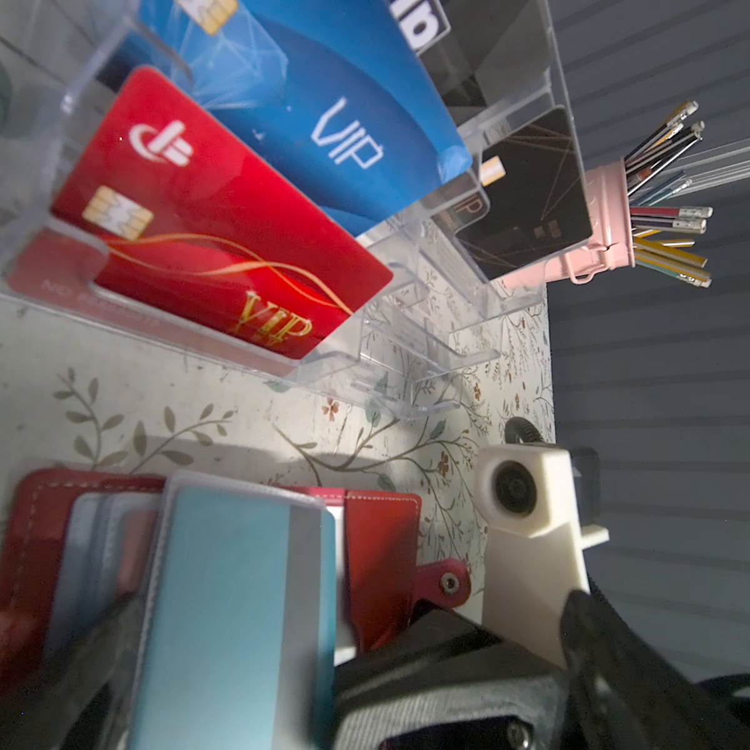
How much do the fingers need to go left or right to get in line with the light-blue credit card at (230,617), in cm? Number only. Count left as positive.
3.0

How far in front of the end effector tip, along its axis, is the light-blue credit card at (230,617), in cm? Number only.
0.9

